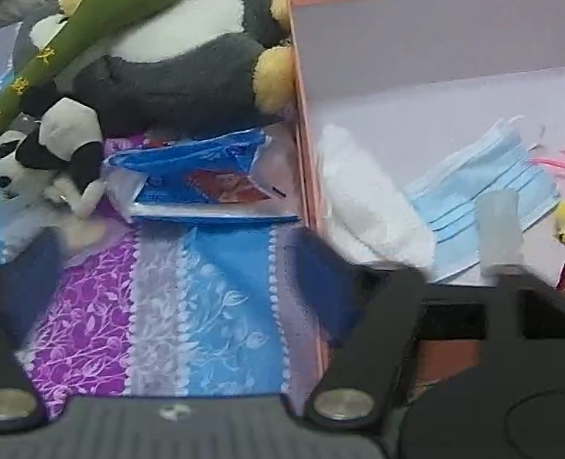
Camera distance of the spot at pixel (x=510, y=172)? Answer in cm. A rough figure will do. 45 cm
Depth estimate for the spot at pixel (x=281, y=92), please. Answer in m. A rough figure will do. 0.46 m
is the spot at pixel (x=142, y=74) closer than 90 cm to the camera yes
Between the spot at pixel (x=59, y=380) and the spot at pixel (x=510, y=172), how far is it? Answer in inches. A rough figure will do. 15 in
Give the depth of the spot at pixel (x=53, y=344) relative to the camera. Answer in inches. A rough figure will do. 16 in
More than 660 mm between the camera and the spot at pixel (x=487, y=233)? no
